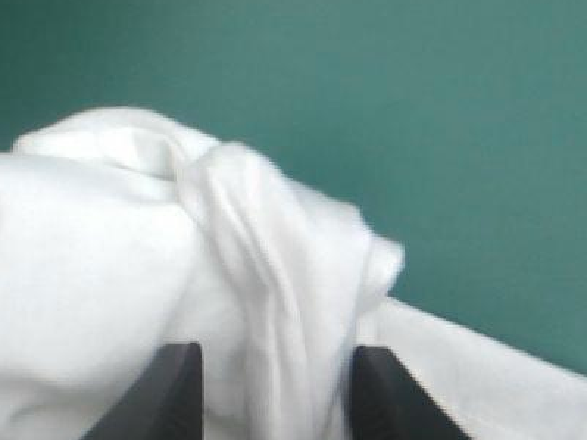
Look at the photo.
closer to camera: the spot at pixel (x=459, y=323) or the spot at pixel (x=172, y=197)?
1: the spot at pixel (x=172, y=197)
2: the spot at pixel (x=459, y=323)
1
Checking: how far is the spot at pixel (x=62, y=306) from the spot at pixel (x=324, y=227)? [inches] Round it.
2in
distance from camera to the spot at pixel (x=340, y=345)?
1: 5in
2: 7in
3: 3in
1
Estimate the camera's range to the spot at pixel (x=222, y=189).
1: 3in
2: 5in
2
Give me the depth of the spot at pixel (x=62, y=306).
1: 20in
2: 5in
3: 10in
2
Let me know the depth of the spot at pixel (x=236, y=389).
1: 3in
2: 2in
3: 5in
3
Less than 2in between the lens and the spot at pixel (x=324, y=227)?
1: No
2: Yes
1
